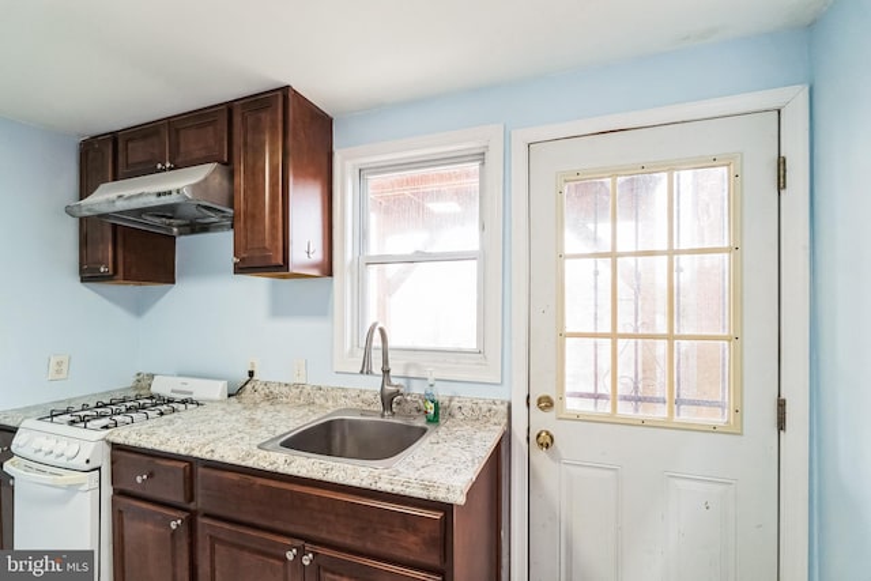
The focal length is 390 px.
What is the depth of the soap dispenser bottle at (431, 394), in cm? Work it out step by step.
Edges: (428, 371), (433, 424)
Real size ≈ 21.6 cm
Size in pixels = sqrt((433 - 428)^2 + (424 - 371)^2) = 53 px
Depth = focal length * real size / size in pixels = 390 * 21.6 / 53 = 158.9 cm
